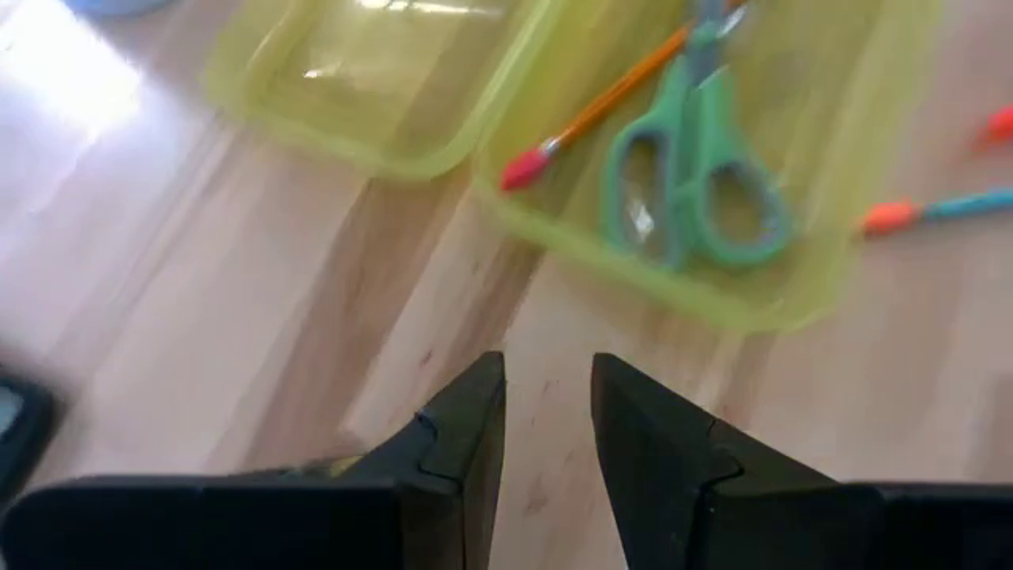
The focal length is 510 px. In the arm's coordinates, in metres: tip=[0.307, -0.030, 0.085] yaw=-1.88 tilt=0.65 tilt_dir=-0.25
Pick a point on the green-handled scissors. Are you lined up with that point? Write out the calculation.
Green-handled scissors: pixel (694, 159)
Going straight down, the gripper lands at: (549, 410)
Offset right in the image ≈ 0.064 m
Offset up in the image ≈ 0.102 m
Image right, in the arm's axes = (cos(yaw), sin(yaw)) = (cos(-1.88), sin(-1.88)) = (-0.304, -0.953)
Image up, in the arm's axes = (-sin(yaw), cos(yaw)) = (0.953, -0.304)
Move = offset right × image right + offset up × image up = 0.064 × (-0.304, -0.953) + 0.102 × (0.953, -0.304) = (0.078, -0.092) m
Goal = tip + move = (0.307, -0.030) + (0.078, -0.092) = (0.385, -0.122) m
Distance to move = √(0.078² + (-0.092)²) = 0.121 m
Lined up (within 0.02 m)? 0.121 ≥ 0.02, so no
